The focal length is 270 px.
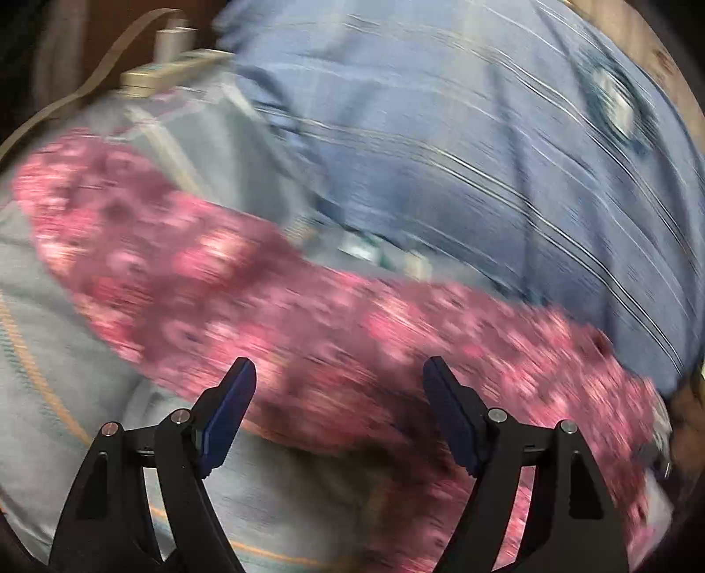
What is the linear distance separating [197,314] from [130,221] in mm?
81

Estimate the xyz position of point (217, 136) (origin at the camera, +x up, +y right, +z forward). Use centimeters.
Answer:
(13.6, -11.2, 18.8)

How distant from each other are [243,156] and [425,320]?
0.21 metres

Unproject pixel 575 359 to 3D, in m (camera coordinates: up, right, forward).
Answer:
(-0.065, 0.224, 0.188)

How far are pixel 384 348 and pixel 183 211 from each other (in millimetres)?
176

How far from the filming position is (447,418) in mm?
87

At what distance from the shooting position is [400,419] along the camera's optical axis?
0.516ft

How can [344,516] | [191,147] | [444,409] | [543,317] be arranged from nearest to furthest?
[444,409] < [344,516] < [191,147] < [543,317]

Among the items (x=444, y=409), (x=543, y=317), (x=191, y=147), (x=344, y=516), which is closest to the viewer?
(x=444, y=409)

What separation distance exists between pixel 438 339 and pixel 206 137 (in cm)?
25.4

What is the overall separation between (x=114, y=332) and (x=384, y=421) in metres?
0.18

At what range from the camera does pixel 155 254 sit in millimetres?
143

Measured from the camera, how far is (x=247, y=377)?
0.344ft

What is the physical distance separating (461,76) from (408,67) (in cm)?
4.5

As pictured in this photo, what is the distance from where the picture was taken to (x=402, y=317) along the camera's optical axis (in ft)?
0.70

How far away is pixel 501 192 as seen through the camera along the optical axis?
0.22 meters

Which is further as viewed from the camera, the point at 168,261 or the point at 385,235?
the point at 385,235

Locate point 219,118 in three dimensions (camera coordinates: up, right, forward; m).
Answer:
(0.159, -0.115, 0.189)

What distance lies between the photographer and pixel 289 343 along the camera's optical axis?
18.2 centimetres

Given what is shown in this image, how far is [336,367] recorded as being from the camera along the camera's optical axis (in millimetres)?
177

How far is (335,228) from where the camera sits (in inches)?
11.56

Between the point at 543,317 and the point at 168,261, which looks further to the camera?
the point at 543,317

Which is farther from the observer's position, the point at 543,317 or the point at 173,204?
the point at 543,317
